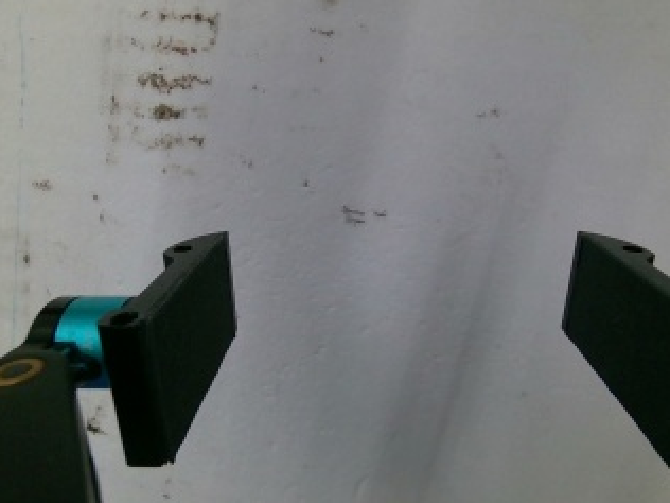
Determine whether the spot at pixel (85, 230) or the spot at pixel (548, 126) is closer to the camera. Checking the spot at pixel (85, 230) against the spot at pixel (548, 126), the one with less depth is the spot at pixel (548, 126).
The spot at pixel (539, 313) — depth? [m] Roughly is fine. The spot at pixel (539, 313) lies at roughly 0.16 metres from the camera.
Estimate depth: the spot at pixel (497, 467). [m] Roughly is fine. The camera sees the spot at pixel (497, 467) at a depth of 0.17 metres.
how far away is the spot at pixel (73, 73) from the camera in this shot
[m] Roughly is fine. Relative to the camera, the spot at pixel (73, 73) sits at a depth of 0.18 metres.
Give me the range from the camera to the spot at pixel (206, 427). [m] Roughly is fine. The spot at pixel (206, 427) appears at a camera distance of 0.19 metres.
